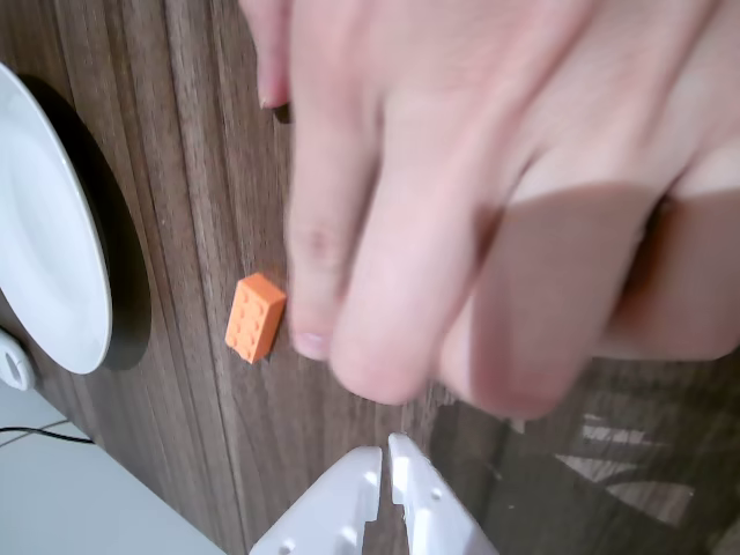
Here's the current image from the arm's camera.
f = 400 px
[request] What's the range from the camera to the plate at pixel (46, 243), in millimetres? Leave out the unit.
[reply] 270
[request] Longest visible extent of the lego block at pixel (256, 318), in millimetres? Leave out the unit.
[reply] 35
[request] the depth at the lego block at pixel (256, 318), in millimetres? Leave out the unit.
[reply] 157
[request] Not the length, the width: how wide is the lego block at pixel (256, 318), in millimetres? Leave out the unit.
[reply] 20
